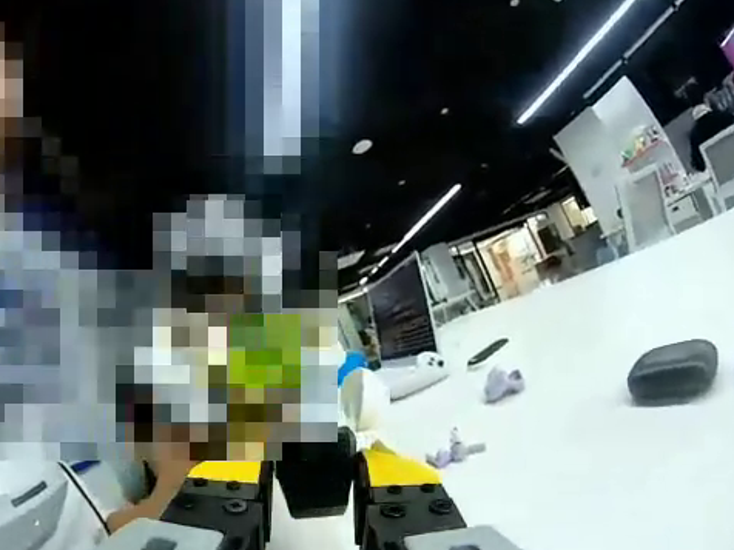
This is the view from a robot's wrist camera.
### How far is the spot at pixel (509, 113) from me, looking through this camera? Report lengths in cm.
About 337.1 centimeters.

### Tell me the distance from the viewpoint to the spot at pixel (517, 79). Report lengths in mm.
About 2805 millimeters.

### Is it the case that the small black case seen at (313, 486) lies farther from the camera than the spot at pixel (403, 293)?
No.

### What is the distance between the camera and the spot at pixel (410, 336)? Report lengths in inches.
About 30.6 inches.

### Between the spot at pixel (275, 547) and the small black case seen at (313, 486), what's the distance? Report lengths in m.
About 0.198 meters.

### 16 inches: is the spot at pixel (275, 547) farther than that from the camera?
No.

